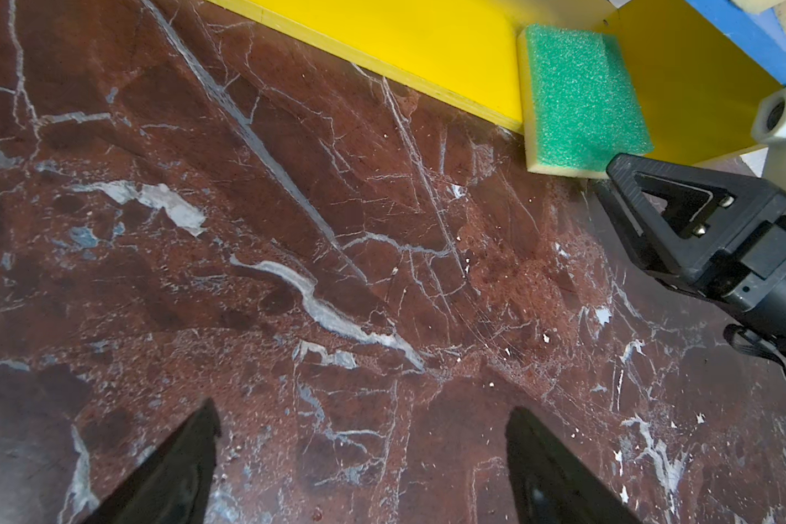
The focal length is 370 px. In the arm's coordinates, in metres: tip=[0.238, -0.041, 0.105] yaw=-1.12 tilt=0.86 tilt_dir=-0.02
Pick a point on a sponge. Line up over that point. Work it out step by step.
Sponge: at (585, 124)
Going straight down, the gripper lands at: (258, 386)
Offset right in the image ≈ 0.248 m
Offset up in the image ≈ 0.177 m
Image right, in the arm's axes = (cos(yaw), sin(yaw)) = (cos(-1.12), sin(-1.12)) = (0.436, -0.900)
Image up, in the arm's axes = (-sin(yaw), cos(yaw)) = (0.900, 0.436)
Move = offset right × image right + offset up × image up = 0.248 × (0.436, -0.900) + 0.177 × (0.900, 0.436) = (0.267, -0.146) m
Target = tip + move = (0.238, -0.041) + (0.267, -0.146) = (0.505, -0.187) m
Distance to move = √(0.267² + (-0.146)²) = 0.304 m
Lined up before the move (within 0.02 m)? 0.304 ≥ 0.02, so no
